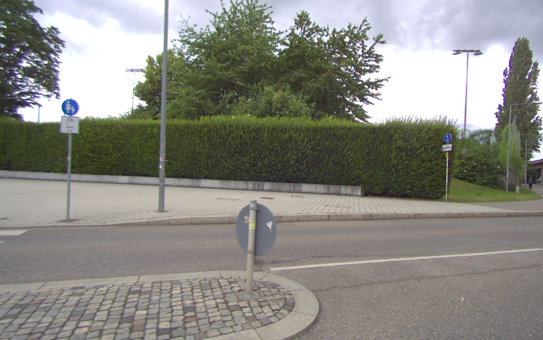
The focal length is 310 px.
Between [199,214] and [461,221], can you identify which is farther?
[461,221]

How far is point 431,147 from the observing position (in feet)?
50.4

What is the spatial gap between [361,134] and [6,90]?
27019 millimetres

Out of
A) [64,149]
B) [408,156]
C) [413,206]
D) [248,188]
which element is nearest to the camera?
[413,206]

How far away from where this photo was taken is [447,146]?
1471cm

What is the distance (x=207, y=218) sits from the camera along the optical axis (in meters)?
8.31

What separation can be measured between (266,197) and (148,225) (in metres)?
5.94

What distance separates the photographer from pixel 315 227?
25.9 ft

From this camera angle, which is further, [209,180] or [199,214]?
[209,180]

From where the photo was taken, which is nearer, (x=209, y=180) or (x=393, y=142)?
(x=393, y=142)

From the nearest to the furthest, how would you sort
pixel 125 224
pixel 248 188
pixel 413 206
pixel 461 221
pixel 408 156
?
pixel 125 224 < pixel 461 221 < pixel 413 206 < pixel 408 156 < pixel 248 188

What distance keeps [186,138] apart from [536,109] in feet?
238

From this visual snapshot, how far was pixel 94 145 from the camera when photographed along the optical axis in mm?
19904

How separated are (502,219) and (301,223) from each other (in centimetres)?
726

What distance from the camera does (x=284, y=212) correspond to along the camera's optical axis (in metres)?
9.07

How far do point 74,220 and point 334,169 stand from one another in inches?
475

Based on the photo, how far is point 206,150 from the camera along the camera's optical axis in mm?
17966

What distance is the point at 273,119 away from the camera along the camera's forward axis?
17.3 metres

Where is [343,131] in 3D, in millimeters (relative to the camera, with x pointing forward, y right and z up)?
(16256, 3840, 1956)

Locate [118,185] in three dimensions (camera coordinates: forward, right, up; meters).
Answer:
(16.49, -8.11, -0.80)

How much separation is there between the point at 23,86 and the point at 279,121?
26.5 meters

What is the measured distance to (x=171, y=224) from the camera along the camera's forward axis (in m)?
7.90

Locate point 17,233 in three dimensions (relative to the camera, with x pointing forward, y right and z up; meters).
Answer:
(6.47, -5.27, -1.26)
